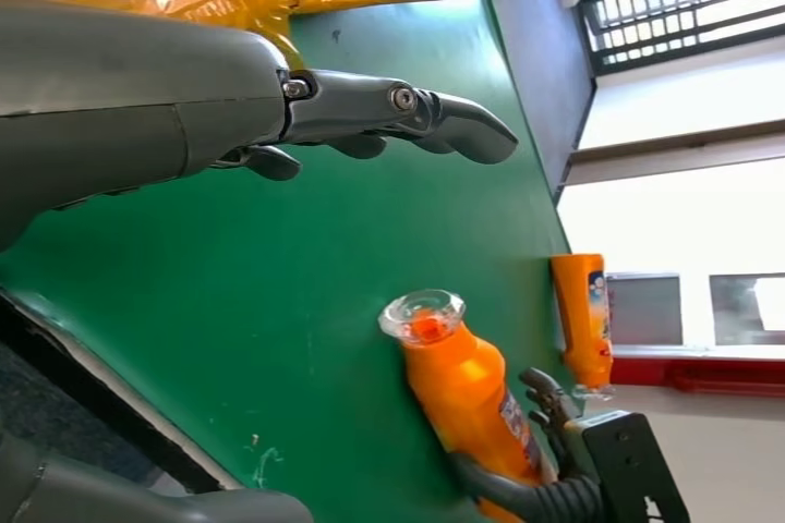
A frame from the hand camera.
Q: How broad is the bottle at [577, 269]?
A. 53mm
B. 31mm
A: A
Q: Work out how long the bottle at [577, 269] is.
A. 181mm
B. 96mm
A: A
